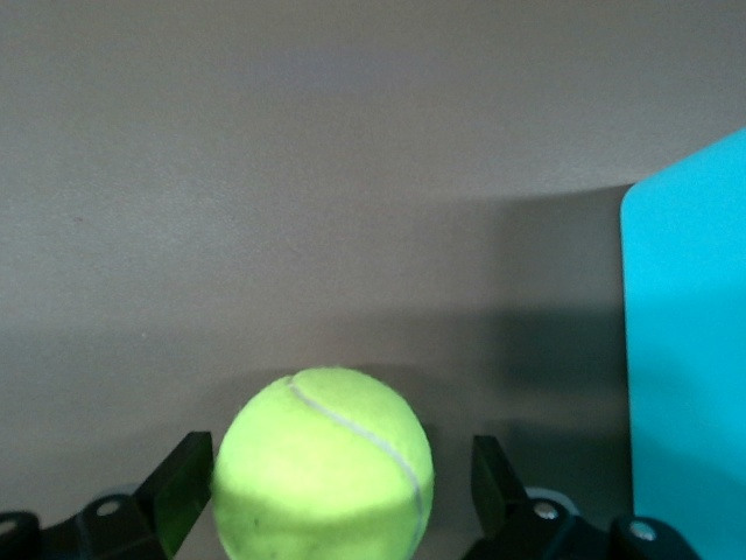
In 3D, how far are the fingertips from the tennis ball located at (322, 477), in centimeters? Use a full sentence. Distance from the claw tips to the tennis ball located at (322, 477) is estimated at 4.8 cm.
